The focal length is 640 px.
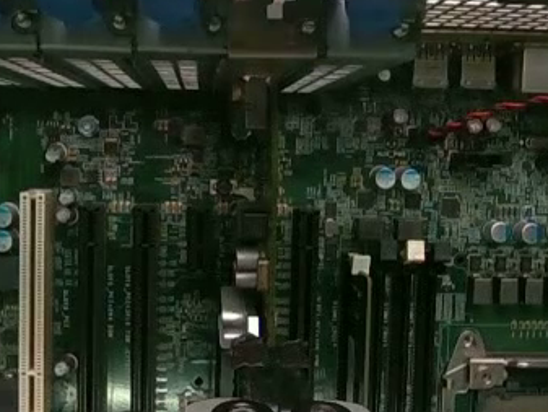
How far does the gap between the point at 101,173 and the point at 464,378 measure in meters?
0.16

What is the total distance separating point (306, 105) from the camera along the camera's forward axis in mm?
247

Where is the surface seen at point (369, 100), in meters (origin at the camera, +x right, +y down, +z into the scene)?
(0.037, -0.041, 0.249)

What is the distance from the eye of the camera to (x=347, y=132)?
250 mm

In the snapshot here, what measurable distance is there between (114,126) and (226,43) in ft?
0.38

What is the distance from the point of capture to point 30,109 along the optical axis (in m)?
0.24

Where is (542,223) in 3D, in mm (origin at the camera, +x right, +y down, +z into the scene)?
(105, 7, 260)

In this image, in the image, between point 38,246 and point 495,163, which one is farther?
point 495,163

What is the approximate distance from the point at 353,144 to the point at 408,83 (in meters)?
0.03

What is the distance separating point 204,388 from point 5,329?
0.08m

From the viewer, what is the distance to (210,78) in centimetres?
19.3

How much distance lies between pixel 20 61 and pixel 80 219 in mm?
97

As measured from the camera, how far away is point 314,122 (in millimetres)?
248

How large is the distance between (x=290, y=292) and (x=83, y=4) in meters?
0.15

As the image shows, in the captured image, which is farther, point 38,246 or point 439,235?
point 439,235

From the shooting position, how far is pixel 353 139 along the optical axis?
0.25 meters

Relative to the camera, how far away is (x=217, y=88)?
0.743 feet

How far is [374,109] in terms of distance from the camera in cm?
25.0

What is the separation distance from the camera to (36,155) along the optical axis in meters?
0.24

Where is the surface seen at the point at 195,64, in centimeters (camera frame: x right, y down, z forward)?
(-1.9, -3.5, 15.6)
